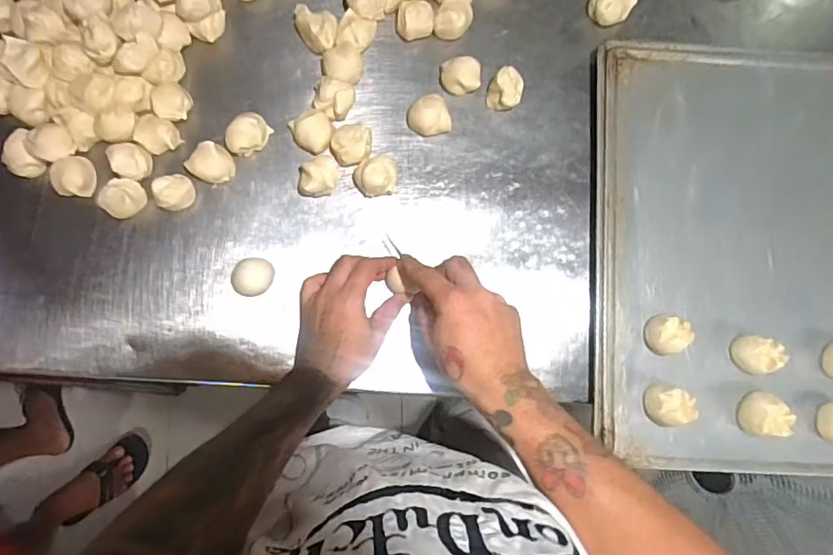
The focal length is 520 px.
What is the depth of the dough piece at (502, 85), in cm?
58.4
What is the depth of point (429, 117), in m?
0.566
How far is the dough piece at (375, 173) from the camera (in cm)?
56.8
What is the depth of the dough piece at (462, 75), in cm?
58.5
